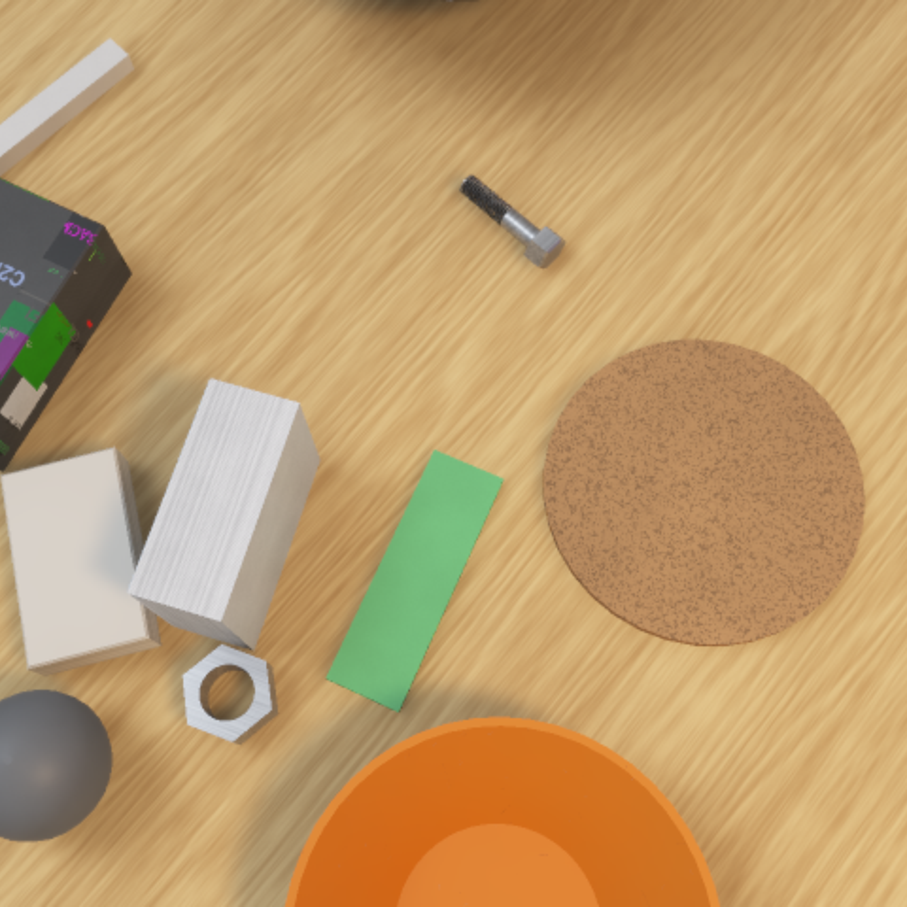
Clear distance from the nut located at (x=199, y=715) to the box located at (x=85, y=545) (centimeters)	1.5 cm
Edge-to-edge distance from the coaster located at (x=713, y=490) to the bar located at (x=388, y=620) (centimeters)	1.3 cm
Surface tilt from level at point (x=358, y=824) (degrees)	52°
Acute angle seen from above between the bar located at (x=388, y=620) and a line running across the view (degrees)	66°
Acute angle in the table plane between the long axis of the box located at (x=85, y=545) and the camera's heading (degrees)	14°
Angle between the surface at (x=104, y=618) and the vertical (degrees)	90°
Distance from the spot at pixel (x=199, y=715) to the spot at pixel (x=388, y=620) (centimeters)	6.4 cm
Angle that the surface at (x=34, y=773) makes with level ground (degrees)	22°
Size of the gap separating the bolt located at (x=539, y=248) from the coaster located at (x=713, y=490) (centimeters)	4.2 cm
